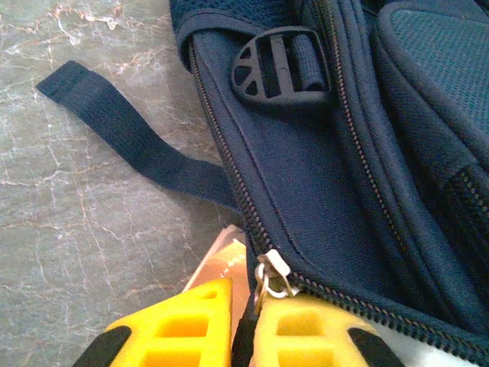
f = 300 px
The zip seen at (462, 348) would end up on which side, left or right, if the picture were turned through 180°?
Left

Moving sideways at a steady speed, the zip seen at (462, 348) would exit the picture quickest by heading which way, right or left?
Right

